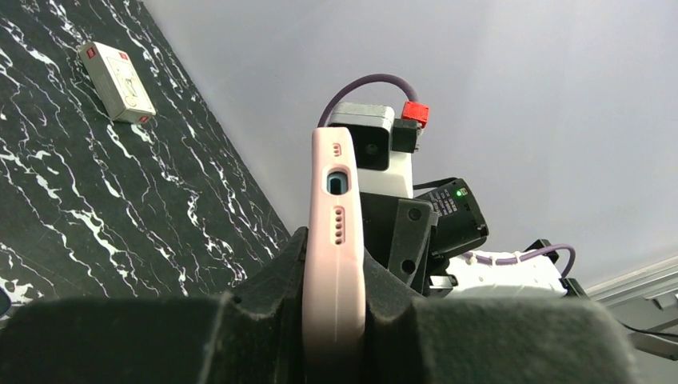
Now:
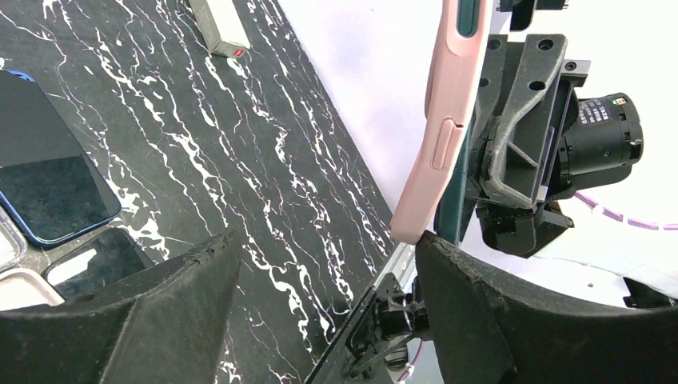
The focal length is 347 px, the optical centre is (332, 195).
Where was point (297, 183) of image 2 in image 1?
[212, 246]
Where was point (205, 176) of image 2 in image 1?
[112, 252]
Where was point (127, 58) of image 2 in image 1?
[14, 133]
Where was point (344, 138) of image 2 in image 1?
[257, 194]
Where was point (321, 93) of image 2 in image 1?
[230, 151]
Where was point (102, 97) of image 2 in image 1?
out of view
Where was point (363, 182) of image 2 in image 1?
[278, 236]
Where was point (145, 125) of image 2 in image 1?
[38, 204]
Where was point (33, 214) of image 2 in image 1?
out of view
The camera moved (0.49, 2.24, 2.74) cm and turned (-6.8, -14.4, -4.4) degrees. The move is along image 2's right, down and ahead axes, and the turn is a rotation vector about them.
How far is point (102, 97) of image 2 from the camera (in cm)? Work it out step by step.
Match in image 1: out of view, so can't triangulate
Depth by eye: about 34.2 cm
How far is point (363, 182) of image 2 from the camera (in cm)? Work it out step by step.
Match in image 1: (278, 236)
Lens distortion: small
Without the rotation = (278, 236) rotated by (6.8, 14.4, 4.4) degrees = (364, 193)
Parallax in y = 193 - 182 = 11 px
Pixels from centre = 193 - 195 = -2 px
Depth = (focal length * move down - pixels from centre * move ahead) / parallax = (347 * 2.24 - (-2) * 2.74) / 11 = (777.28 - (-5.48)) / 11 = 782.76 / 11 = 71.2 cm
